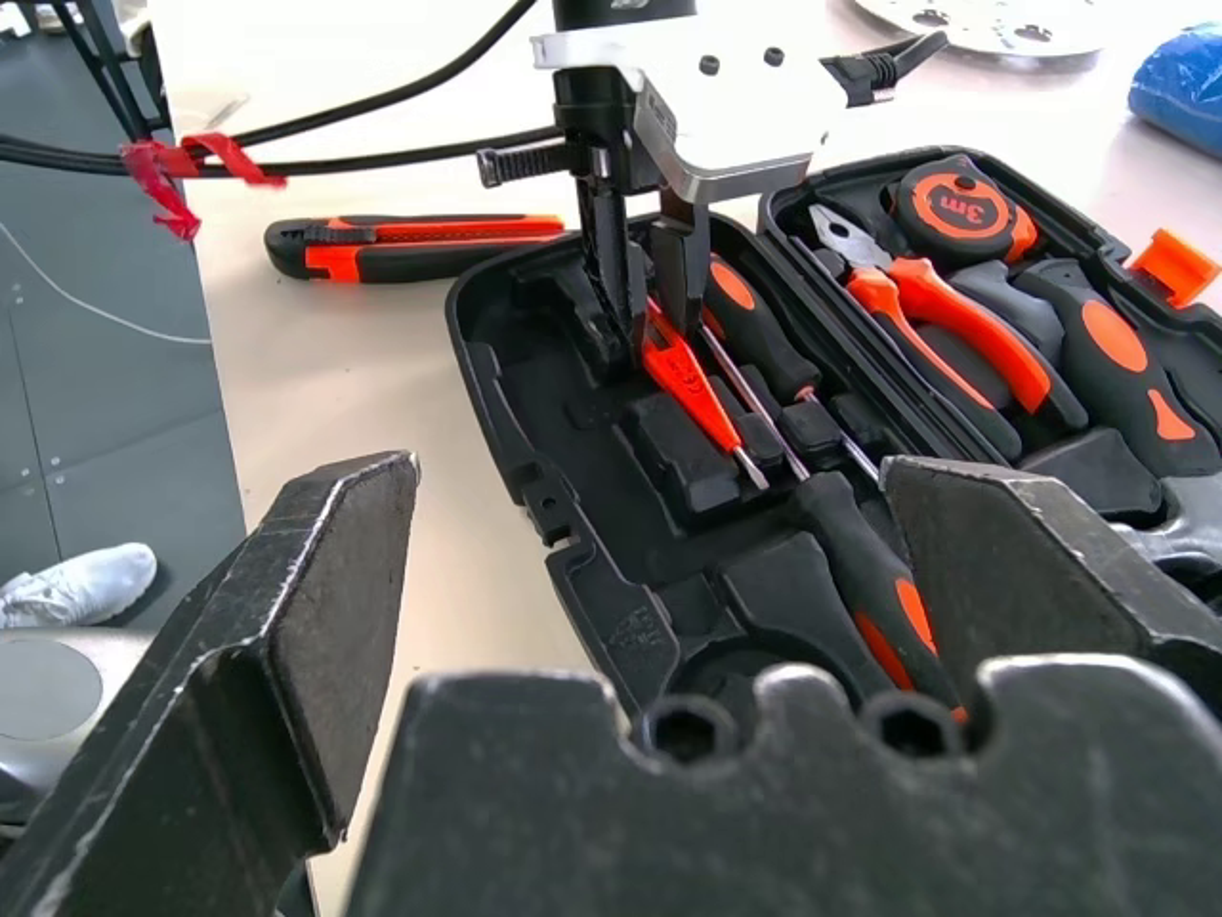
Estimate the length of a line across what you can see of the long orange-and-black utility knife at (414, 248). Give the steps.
Actual size ≈ 3.1 cm
Endpoints: (414, 217), (415, 282)
Apparent size = √((415 − 414)² + (282 − 217)²) = 65 px
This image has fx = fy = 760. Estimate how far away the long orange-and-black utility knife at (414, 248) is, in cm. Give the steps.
Distance = focal length × actual size / apparent size = 760 × 3.1 / 65 = 36.2 cm
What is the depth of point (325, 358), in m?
0.34
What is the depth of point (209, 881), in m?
0.06
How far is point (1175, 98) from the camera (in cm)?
43.0
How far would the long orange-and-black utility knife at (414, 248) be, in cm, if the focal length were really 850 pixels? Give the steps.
Distance = focal length × actual size / apparent size = 850 × 3.1 / 65 = 40.5 cm
